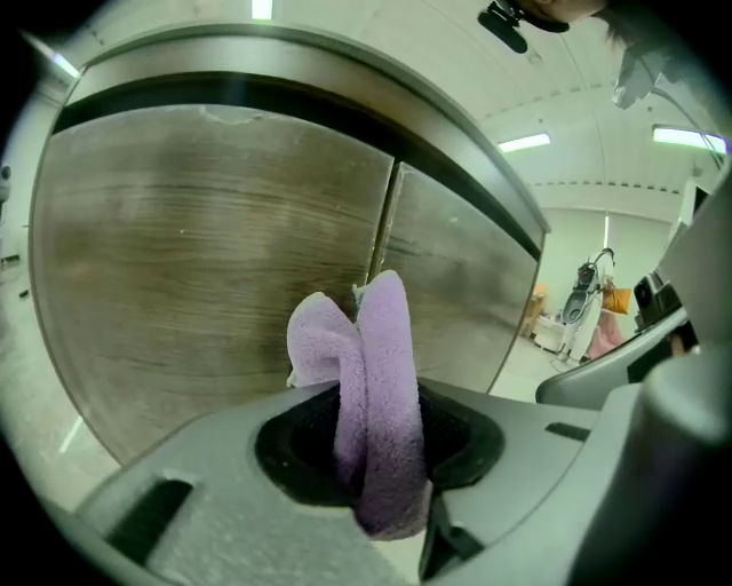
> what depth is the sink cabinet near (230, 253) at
About 9.2 cm
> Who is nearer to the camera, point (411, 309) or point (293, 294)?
Point (293, 294)
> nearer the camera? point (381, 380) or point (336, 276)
Point (381, 380)
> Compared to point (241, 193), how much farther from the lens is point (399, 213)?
About 5.0 cm
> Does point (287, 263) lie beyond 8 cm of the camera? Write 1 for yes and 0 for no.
1
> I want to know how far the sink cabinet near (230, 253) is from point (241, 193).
About 3.9 cm
